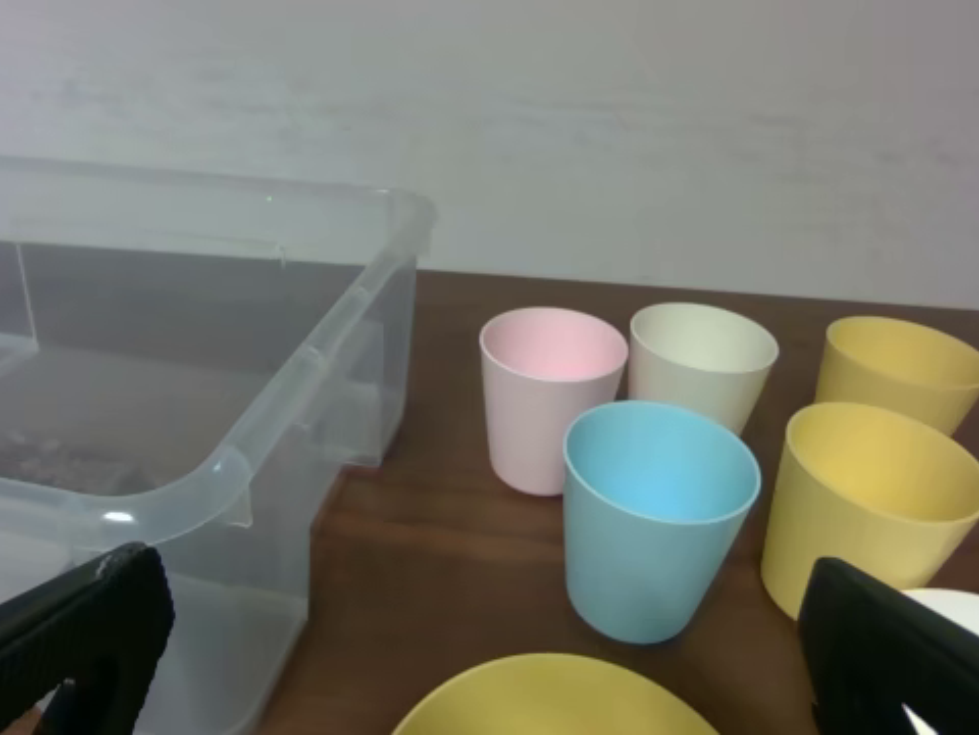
Q1. Is it untrue that the blue cup at (665, 478) is not right of the yellow cup at (918, 501)?
A1. no

Q2. If the image centre were the origin and the x-axis pointed left, would the blue cup at (665, 478)'s x value be positive or negative?
A2. negative

Q3. If you push the yellow cup at (918, 501) toward the centre of the photo, on which side of it are you, right or left?
A3. right

Q4. Would it be wrong to say the part of the container at (121, 333) is in the right half of the picture?
A4. yes

